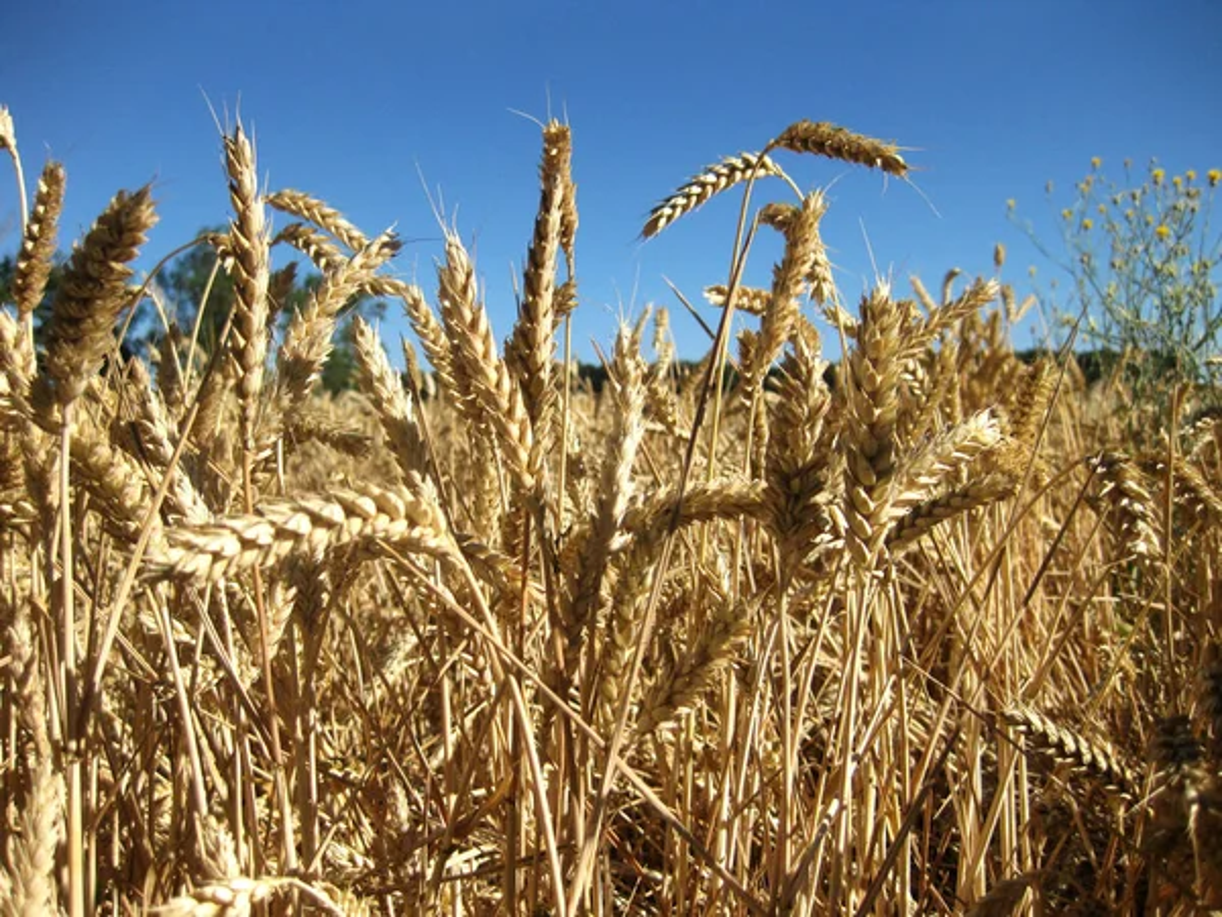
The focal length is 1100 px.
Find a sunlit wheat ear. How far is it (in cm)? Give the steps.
Position in the image: (609, 492)
Endpoints: (573, 671), (634, 341)
Size in pixels = sqrt((634 - 573)**2 + (671 - 341)**2) = 336 px
Actual size ~ 9.0 cm
Depth = focal length * actual size / size in pixels = 1100 * 9.0 / 336 = 29.5 cm
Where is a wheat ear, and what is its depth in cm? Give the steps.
Position in the image: (249, 276)
Endpoints: (241, 129), (253, 447)
Size in pixels = sqrt((253 - 241)**2 + (447 - 129)**2) = 318 px
Actual size ~ 9.0 cm
Depth = focal length * actual size / size in pixels = 1100 * 9.0 / 318 = 31.1 cm
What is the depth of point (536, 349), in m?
0.31
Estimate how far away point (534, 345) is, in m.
0.31
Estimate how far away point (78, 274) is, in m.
0.28
